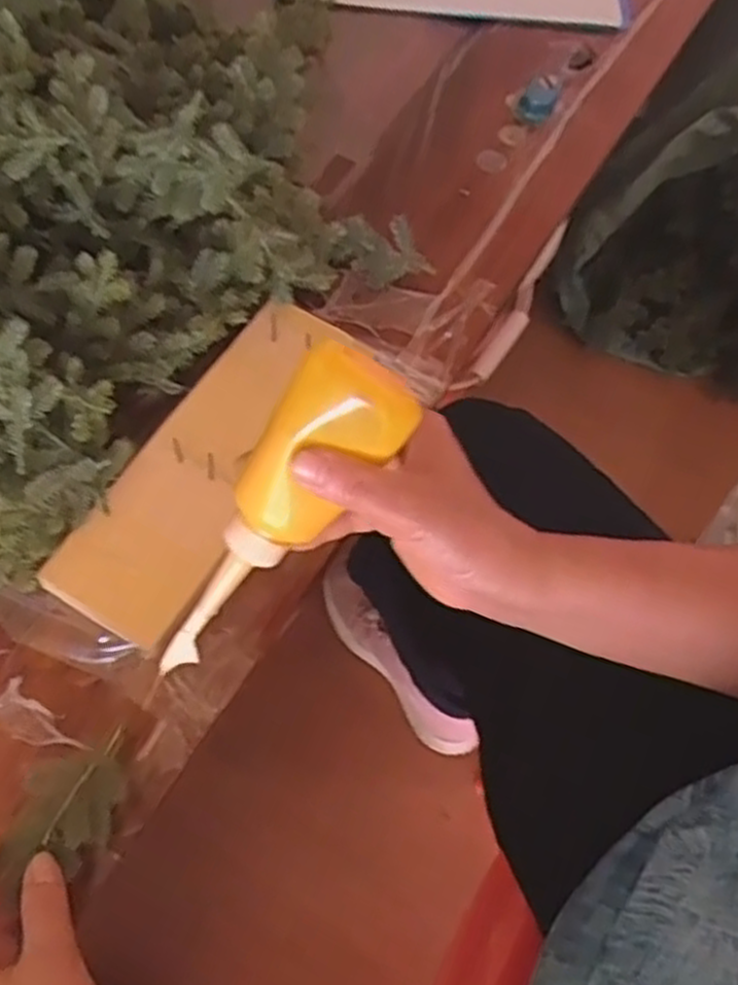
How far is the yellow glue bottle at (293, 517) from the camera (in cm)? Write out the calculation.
Edges: (374, 359), (165, 674)
Real size ≈ 17.5 cm
Apparent size = √((374 - 165)² + (674 - 359)²) = 378 px
Focal length ≈ 810 px
Depth = focal length × real size / apparent size = 810 × 17.5 / 378 = 37.5 cm
